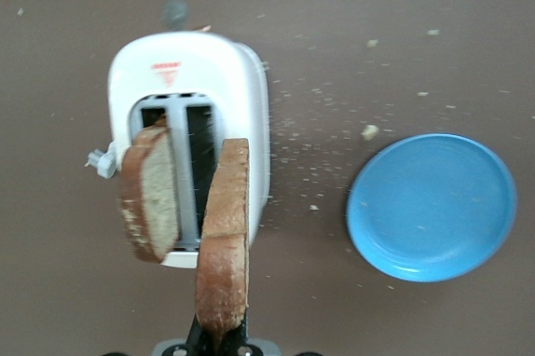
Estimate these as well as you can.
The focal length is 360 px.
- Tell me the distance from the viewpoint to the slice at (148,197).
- 10.9 inches
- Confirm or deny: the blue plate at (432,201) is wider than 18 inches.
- no
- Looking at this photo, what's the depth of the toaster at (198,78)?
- 11.9 inches
